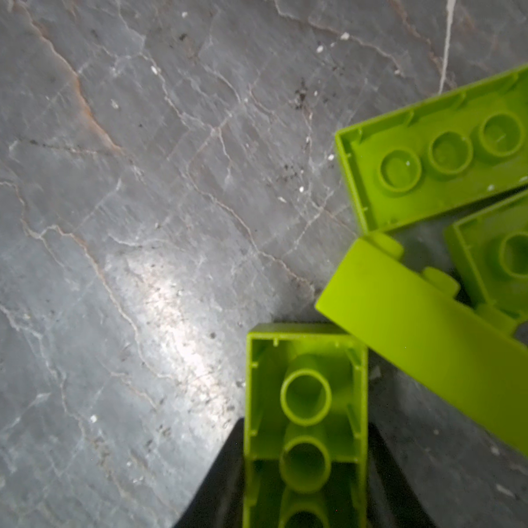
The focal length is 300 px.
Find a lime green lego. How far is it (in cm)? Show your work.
Pixel: (476, 141)
Opposite edges: (434, 97), (471, 202)
Apparent size = √((471 - 434)² + (202 - 97)²) = 111 px
Physical size ≈ 3.2 cm
Distance = focal length × physical size / apparent size = 300 × 3.2 / 111 = 8.6 cm
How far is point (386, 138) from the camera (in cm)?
9.3
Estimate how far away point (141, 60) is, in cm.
10.9
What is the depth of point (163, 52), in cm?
10.9
